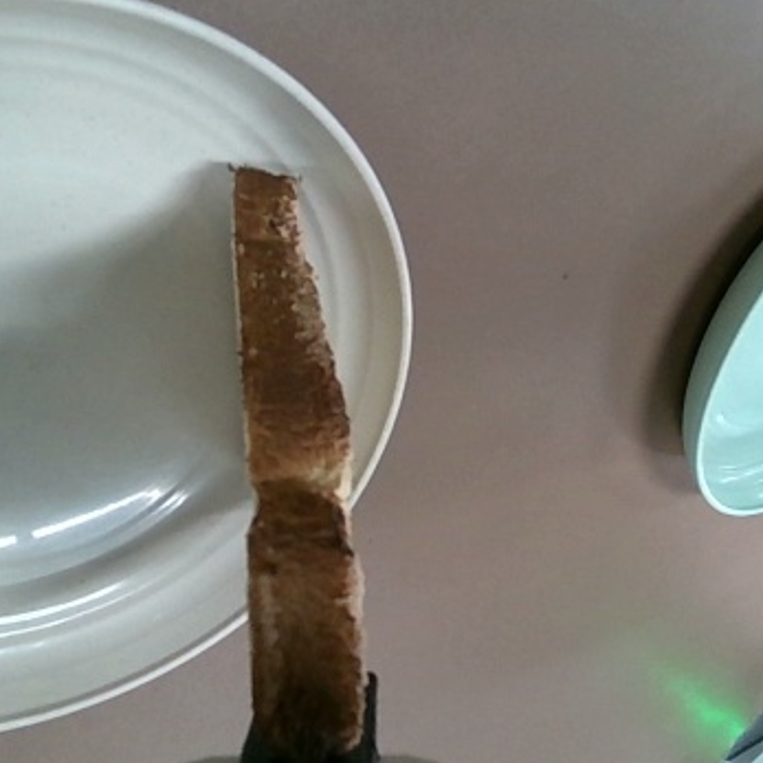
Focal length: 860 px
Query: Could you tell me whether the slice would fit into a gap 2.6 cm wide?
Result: Yes
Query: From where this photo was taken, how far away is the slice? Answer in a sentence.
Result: The slice appears at a camera distance of 11.6 cm.
